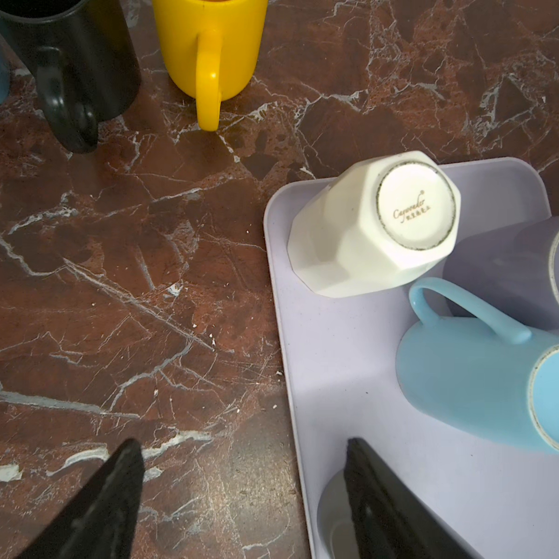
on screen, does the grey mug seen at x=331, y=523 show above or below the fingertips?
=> below
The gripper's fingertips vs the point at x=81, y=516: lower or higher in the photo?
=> higher
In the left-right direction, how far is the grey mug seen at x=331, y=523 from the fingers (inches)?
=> 2.7 inches right
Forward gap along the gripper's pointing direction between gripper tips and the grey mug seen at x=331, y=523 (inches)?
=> approximately 2.9 inches
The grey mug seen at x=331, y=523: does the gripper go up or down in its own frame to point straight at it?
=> down
